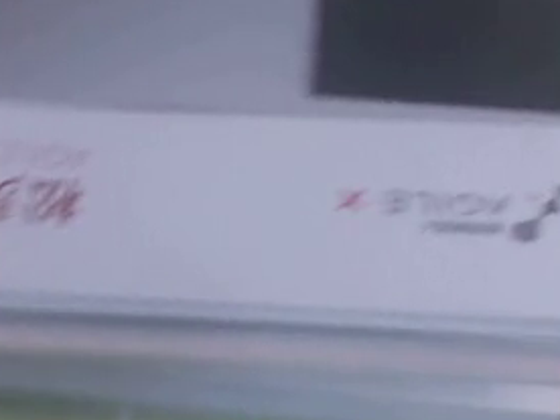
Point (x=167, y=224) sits 258mm from the camera.
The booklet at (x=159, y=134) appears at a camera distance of 272mm.
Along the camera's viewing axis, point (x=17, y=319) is 250mm out.
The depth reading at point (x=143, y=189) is 263mm.
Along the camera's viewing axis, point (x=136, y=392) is 272mm out.
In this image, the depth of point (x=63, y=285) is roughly 248mm.
